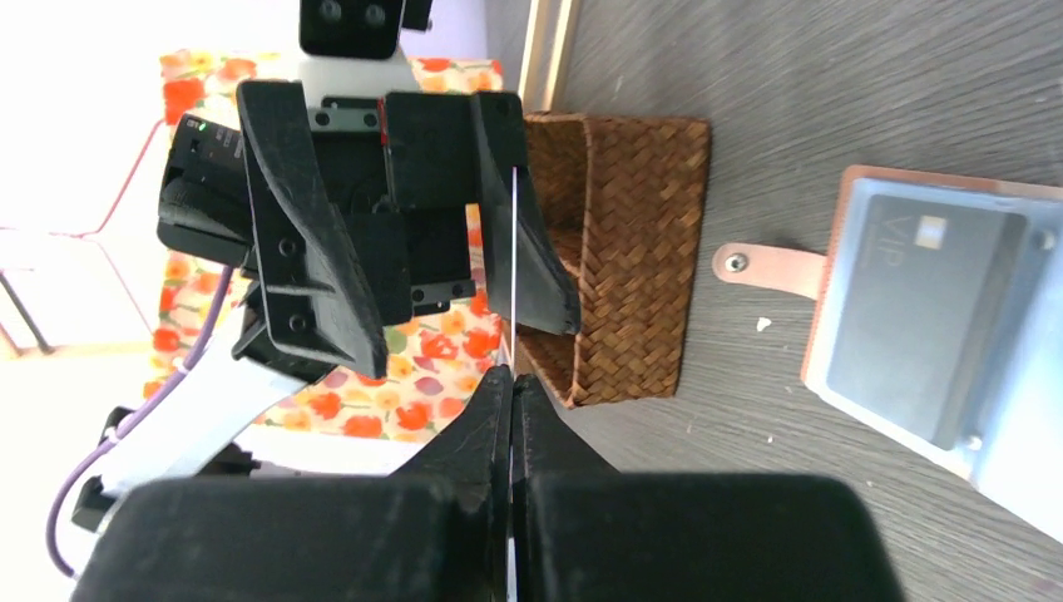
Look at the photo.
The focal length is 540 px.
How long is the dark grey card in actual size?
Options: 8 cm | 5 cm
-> 8 cm
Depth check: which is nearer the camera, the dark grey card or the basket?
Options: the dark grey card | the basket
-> the dark grey card
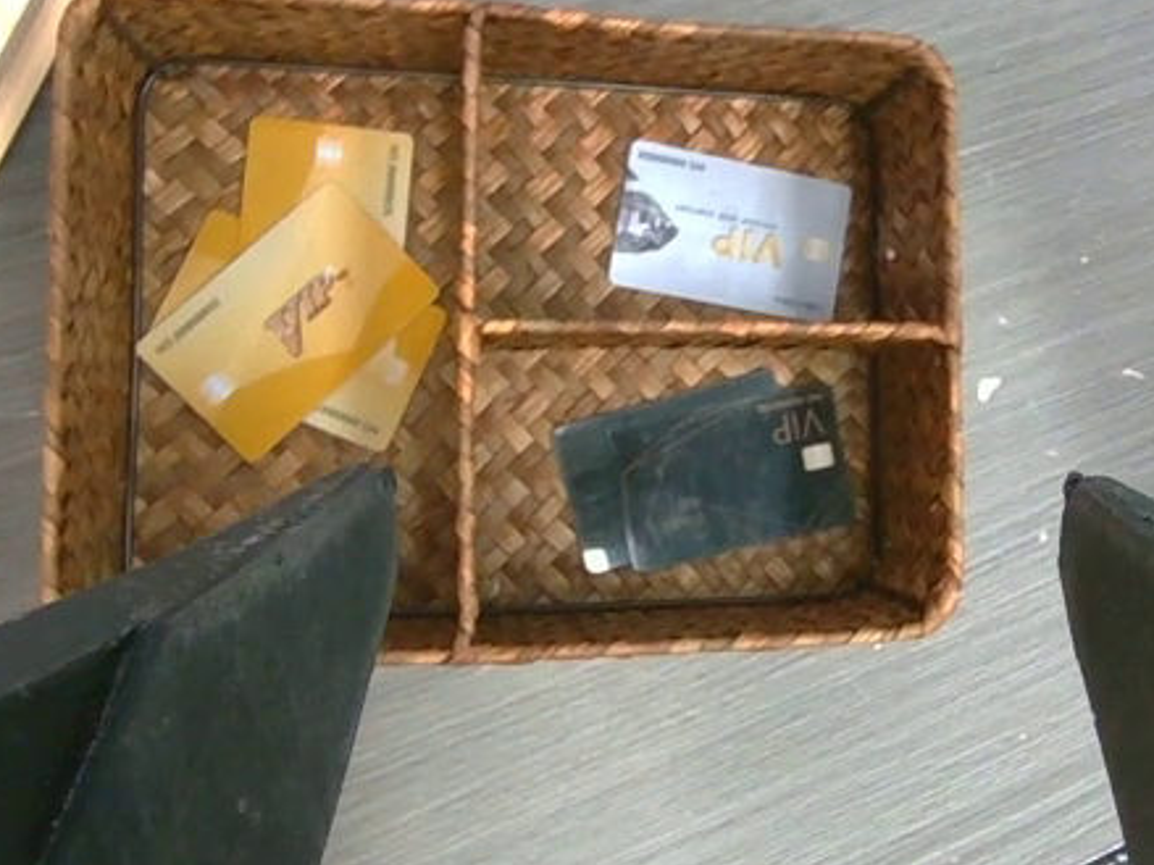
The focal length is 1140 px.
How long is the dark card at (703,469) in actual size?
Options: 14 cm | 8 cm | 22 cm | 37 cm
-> 8 cm
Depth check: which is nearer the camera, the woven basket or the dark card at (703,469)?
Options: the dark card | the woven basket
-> the woven basket
